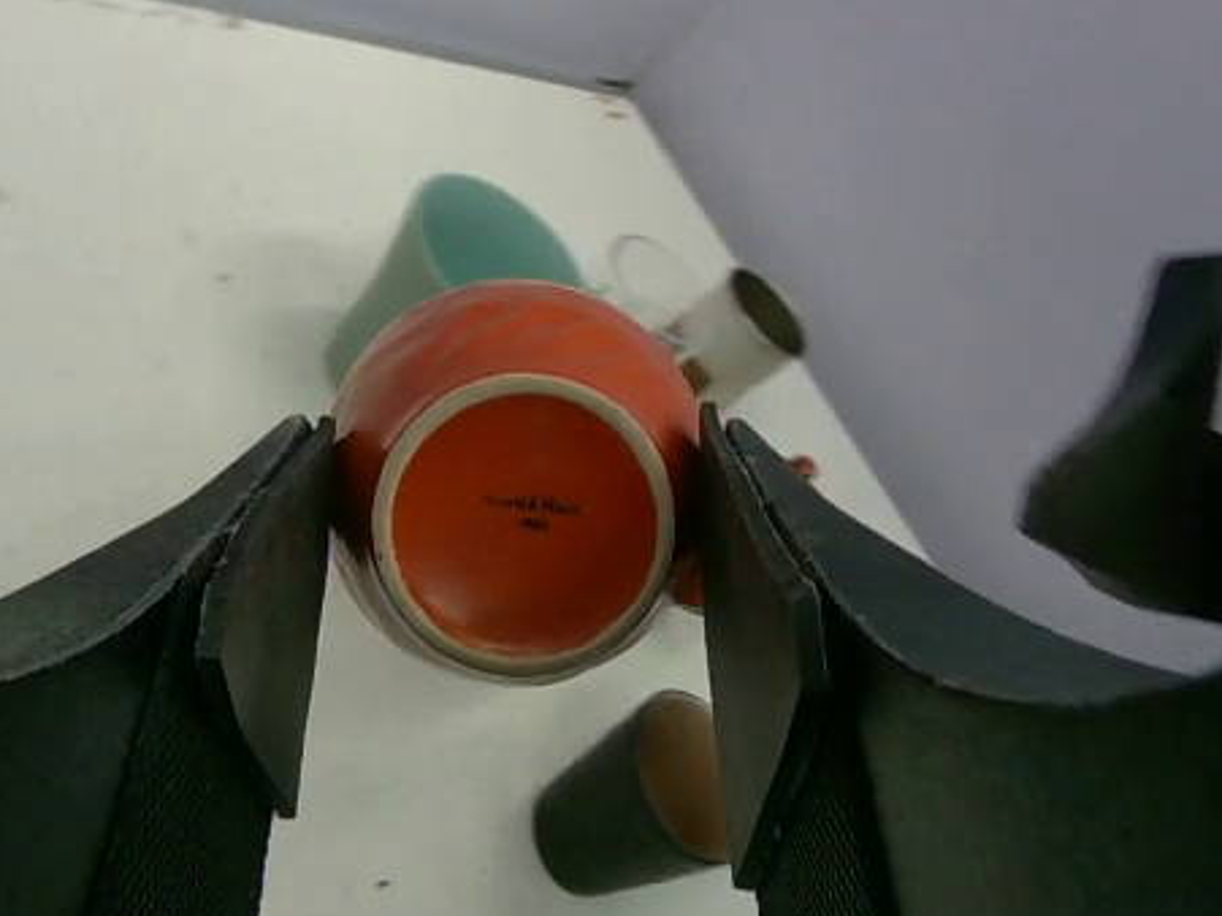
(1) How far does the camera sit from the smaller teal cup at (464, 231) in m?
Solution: 0.539
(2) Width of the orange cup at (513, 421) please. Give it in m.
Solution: 0.043
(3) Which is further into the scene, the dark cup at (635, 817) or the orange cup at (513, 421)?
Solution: dark cup
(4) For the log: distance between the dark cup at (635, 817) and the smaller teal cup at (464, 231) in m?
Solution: 0.282
